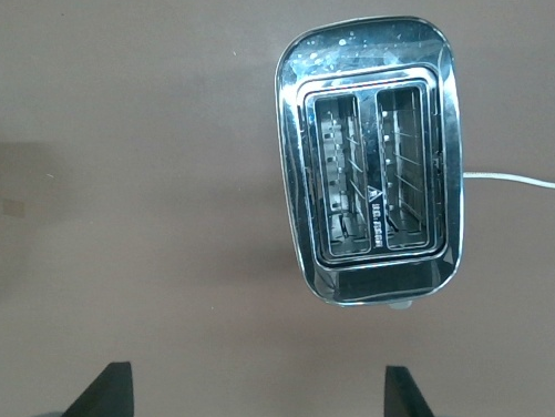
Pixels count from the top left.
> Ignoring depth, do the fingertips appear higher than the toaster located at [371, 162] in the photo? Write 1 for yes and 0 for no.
0
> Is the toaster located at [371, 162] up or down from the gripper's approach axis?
up
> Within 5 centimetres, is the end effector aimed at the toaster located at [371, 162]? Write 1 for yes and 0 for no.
0
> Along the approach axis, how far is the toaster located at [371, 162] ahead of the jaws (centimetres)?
21.9
